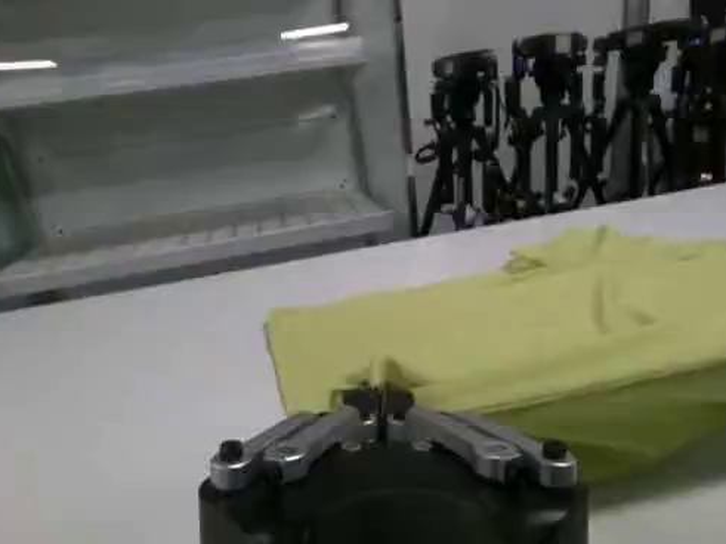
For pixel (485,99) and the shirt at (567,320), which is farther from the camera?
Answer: pixel (485,99)
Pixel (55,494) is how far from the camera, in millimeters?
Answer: around 281 mm
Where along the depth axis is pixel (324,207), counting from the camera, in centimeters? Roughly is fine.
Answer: around 125 cm
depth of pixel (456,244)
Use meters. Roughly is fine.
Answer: around 0.65 m
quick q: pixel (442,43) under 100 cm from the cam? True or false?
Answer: false
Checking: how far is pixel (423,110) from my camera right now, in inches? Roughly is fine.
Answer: around 63 in
